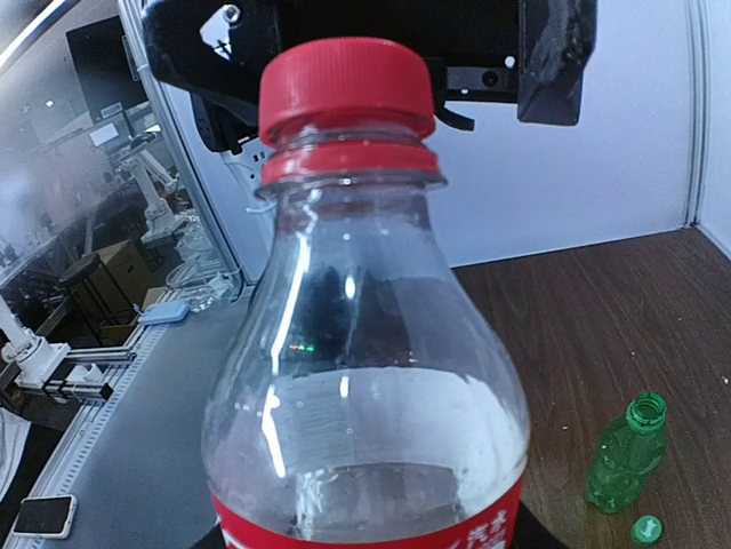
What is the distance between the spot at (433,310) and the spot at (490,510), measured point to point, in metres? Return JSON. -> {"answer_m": 0.034}
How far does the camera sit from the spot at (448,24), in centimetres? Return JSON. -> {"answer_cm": 11.6}
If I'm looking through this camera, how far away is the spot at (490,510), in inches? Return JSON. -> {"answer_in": 2.0}
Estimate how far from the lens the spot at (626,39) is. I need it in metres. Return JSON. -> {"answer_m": 0.484}
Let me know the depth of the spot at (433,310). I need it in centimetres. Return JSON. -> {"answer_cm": 6.1}
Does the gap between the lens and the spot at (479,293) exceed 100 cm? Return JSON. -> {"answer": false}
